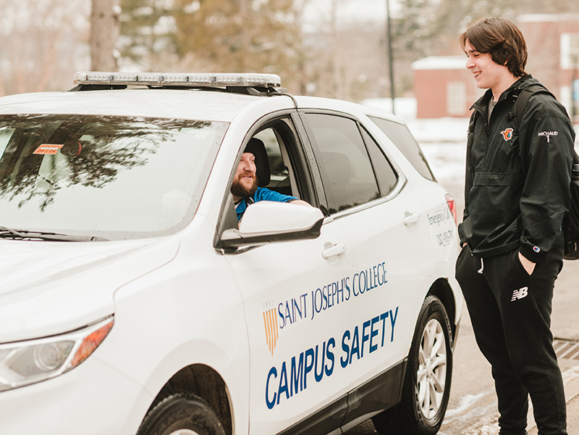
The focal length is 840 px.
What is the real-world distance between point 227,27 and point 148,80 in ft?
136

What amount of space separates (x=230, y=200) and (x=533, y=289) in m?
1.50

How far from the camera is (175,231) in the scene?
2.98 m

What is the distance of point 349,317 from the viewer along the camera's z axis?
3.75m

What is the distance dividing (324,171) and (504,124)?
0.86 meters

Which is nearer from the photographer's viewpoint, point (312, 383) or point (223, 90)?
point (312, 383)

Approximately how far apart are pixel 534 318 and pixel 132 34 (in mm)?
49092

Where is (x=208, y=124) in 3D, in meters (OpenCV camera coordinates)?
(-0.34, -0.39, 3.47)

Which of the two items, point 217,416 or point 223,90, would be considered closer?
point 217,416

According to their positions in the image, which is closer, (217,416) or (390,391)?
(217,416)

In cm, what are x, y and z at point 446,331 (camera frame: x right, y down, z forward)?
(91, 66, 488)

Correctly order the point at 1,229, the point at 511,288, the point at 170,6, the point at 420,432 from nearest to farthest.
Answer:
the point at 1,229
the point at 511,288
the point at 420,432
the point at 170,6

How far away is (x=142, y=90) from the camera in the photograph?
13.5ft

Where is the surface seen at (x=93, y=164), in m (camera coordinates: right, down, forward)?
(-0.80, -0.21, 3.43)

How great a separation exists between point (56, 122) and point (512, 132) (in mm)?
2024

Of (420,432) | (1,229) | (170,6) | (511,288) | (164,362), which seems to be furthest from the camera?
(170,6)

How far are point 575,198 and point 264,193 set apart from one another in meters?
1.44

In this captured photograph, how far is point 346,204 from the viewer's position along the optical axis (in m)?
4.07

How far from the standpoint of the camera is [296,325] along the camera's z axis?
3.32 m

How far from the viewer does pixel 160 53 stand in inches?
1868

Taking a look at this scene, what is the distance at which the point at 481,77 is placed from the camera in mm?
3891

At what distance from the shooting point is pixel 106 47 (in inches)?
475

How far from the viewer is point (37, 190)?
340 centimetres
